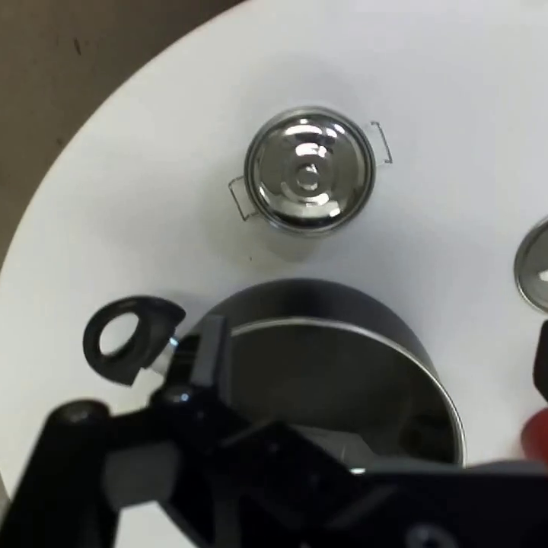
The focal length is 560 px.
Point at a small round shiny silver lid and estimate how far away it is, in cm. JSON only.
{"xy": [310, 164], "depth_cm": 41.1}
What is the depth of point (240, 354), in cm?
49.4
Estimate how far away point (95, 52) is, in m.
1.19
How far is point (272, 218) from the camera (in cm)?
43.2
